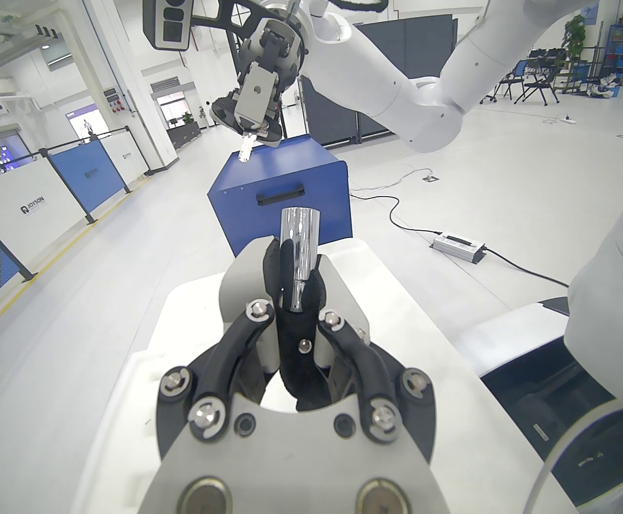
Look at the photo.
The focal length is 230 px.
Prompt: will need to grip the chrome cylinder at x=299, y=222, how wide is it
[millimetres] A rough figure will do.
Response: About 17 mm.

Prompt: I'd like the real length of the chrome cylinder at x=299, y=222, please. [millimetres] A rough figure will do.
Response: About 50 mm.

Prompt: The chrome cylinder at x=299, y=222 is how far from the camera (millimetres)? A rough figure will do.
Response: About 114 mm.

